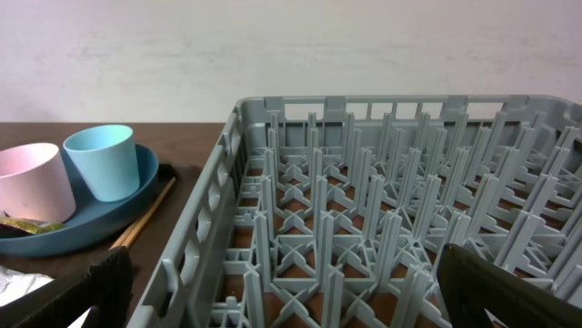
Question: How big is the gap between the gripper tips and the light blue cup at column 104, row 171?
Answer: It's 335 millimetres.

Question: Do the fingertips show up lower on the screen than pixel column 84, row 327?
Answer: No.

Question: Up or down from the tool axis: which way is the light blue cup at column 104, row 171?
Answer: Go down.

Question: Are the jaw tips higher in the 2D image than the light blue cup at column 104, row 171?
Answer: No.

